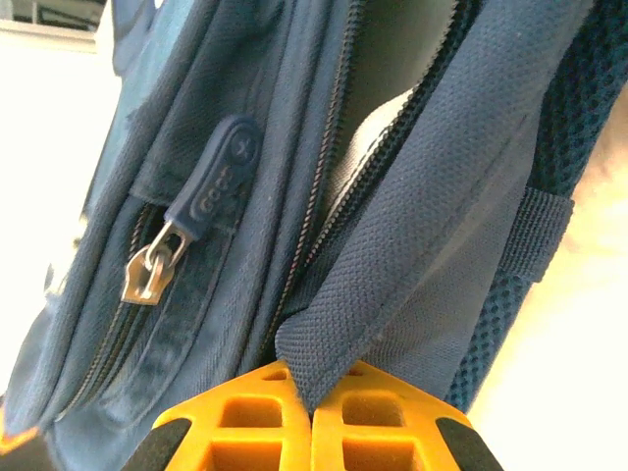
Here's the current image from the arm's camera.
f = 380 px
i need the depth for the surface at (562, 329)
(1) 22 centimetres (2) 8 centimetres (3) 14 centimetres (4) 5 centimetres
(3) 14 centimetres
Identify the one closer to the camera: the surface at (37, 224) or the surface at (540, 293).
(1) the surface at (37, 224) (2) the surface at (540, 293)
(2) the surface at (540, 293)
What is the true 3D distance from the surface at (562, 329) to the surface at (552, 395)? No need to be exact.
3 centimetres
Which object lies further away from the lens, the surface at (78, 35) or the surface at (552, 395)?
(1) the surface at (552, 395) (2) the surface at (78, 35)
(2) the surface at (78, 35)
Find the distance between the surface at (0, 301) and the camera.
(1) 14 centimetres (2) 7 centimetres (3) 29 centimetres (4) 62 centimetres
(4) 62 centimetres
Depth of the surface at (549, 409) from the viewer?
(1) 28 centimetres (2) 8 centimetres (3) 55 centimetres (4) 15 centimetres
(4) 15 centimetres
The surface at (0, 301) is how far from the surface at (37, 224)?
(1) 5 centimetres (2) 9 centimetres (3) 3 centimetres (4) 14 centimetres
(4) 14 centimetres
